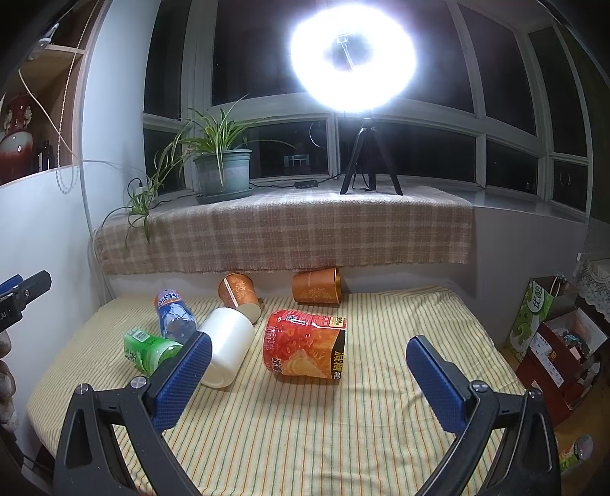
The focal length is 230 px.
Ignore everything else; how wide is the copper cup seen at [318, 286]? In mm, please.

Roughly 59mm.

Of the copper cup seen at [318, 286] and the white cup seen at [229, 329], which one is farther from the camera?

The copper cup.

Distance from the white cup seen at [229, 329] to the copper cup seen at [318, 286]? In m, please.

Roughly 0.18m.

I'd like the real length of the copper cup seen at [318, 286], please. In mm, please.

Roughly 88mm.

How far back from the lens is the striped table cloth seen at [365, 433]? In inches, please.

Roughly 8in.

